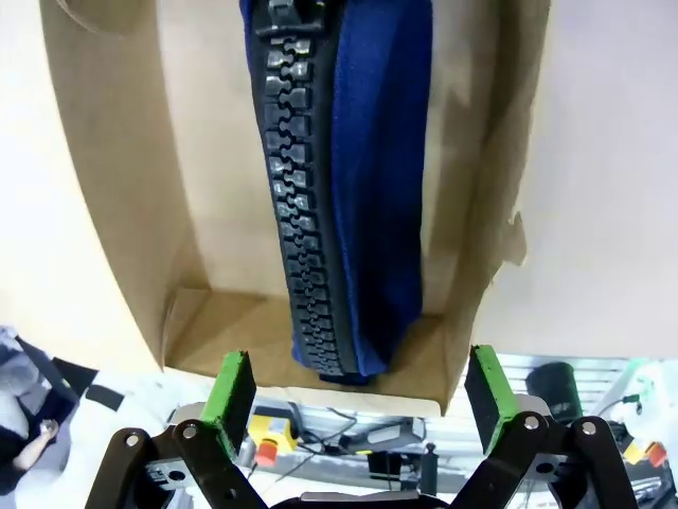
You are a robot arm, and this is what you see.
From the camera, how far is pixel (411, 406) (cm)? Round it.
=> 22 cm
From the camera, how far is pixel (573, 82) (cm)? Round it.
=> 16 cm
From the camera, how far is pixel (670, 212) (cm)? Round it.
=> 19 cm
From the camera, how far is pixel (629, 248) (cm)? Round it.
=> 21 cm
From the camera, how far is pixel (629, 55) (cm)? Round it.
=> 14 cm
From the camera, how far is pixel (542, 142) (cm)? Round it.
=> 18 cm
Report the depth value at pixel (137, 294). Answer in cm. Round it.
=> 20 cm
